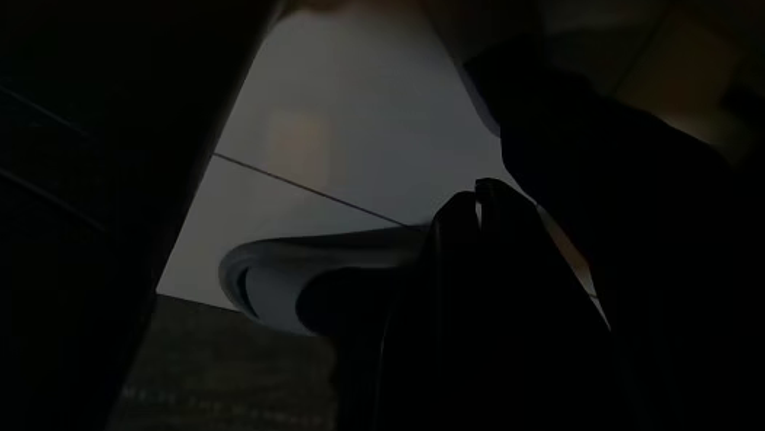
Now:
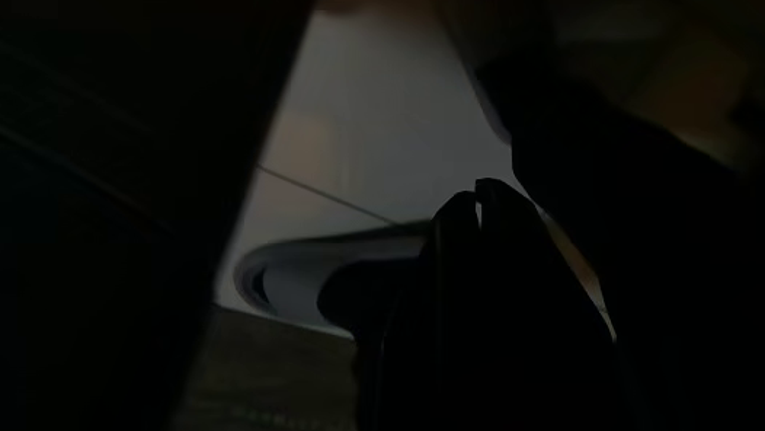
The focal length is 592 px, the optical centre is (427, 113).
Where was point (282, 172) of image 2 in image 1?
[274, 171]
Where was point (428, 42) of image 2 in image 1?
[415, 37]
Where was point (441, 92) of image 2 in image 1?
[430, 87]
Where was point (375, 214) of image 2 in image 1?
[369, 210]
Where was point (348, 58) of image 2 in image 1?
[336, 56]
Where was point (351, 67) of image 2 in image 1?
[339, 64]
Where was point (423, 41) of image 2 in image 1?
[411, 36]
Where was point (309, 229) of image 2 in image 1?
[302, 227]
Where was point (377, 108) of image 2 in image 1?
[366, 104]
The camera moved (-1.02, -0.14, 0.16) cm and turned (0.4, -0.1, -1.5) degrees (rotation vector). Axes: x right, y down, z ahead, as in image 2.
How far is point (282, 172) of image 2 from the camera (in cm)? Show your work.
Same point in image 1: (274, 171)
Lens distortion: small
With the camera's turn undone = (274, 171) rotated by (-0.4, 0.1, 1.5) degrees = (273, 171)
Shift in x = 273 - 282 = -9 px, too small to triangulate
Depth by eye ~ 63.4 cm
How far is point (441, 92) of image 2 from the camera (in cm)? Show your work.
Same point in image 1: (430, 87)
Lens distortion: small
With the camera's turn undone = (430, 87) rotated by (-0.4, 0.1, 1.5) degrees = (432, 91)
Shift in x = 432 - 441 = -9 px, too small to triangulate
Depth by eye ~ 60.8 cm
